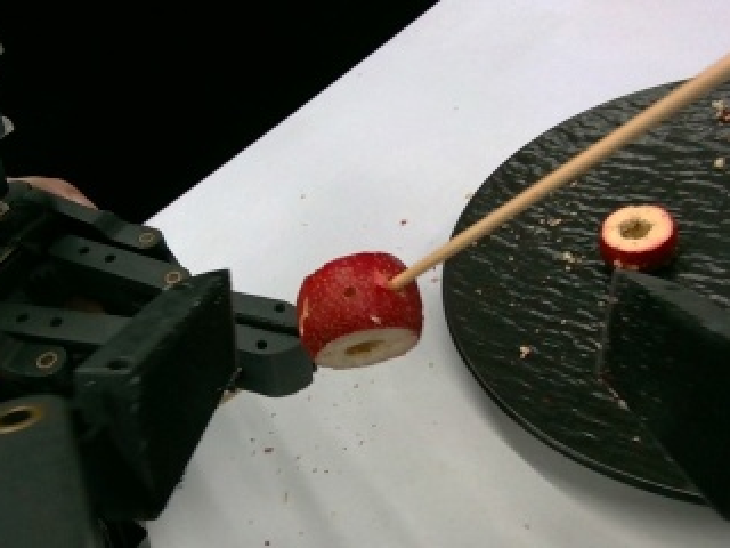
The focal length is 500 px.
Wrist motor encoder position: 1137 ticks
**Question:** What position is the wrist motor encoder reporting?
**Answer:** 1137 ticks

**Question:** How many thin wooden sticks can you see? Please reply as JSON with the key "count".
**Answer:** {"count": 1}

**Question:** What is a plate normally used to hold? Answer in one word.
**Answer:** Food

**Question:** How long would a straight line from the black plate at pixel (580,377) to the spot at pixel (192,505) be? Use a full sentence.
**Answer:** Between the black plate at pixel (580,377) and the spot at pixel (192,505), the distance is 185 millimetres.

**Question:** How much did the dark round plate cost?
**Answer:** The photo can't show what the plate cost.

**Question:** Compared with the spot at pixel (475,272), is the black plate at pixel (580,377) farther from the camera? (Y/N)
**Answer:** N

